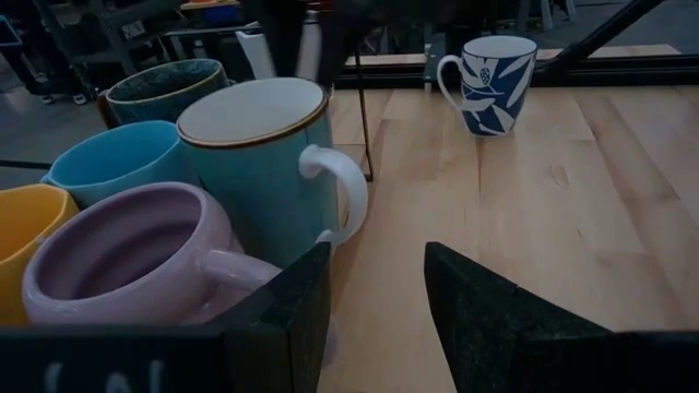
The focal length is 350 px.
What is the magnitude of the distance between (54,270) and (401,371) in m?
0.206

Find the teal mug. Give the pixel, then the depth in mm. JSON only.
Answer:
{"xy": [268, 164], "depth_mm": 188}

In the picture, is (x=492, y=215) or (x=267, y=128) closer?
(x=267, y=128)

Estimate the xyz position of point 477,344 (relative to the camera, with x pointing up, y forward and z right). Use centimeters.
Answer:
(-3.0, 7.3, 2.6)

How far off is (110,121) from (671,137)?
0.616 m

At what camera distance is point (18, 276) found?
16.9 cm

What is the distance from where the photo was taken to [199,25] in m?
3.031

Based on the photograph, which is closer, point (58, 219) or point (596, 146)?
point (58, 219)

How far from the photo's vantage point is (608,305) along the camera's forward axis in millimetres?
264

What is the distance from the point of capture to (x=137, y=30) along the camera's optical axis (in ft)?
11.150

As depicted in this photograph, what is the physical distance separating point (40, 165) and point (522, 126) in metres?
3.013

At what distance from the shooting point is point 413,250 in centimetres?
32.7

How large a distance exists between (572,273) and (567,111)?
0.983ft

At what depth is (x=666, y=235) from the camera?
30.9 cm

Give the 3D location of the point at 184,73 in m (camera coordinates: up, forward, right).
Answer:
(0.121, 0.336, -0.161)

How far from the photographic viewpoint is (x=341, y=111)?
568 millimetres

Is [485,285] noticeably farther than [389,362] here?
No

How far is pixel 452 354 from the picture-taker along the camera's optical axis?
0.283ft
